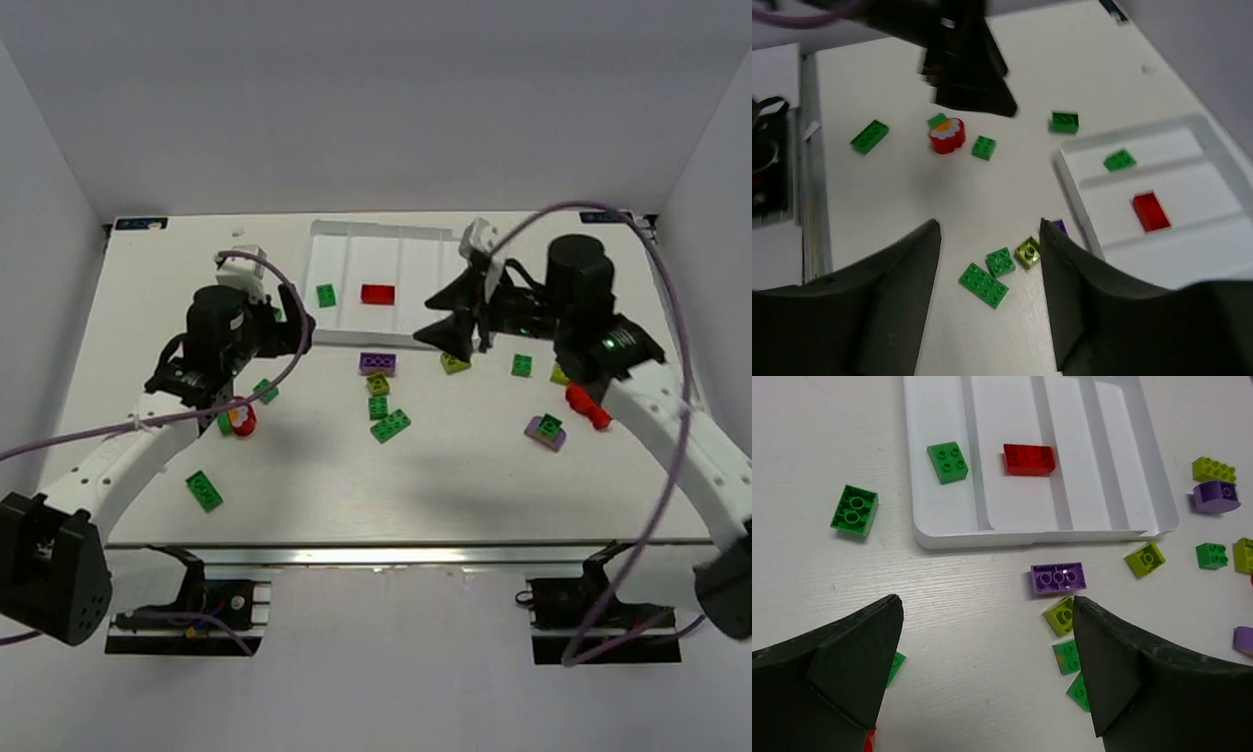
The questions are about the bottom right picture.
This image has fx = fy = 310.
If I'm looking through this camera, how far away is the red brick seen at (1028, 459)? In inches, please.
15 inches.
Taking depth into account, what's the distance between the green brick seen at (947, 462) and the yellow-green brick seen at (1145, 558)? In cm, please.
It comes to 27 centimeters.
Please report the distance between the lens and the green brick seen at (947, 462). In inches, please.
The green brick seen at (947, 462) sits about 14 inches away.
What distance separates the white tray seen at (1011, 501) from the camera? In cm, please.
Close to 38 centimeters.
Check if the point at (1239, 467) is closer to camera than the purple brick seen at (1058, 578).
No.
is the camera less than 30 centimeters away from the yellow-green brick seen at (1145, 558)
No.
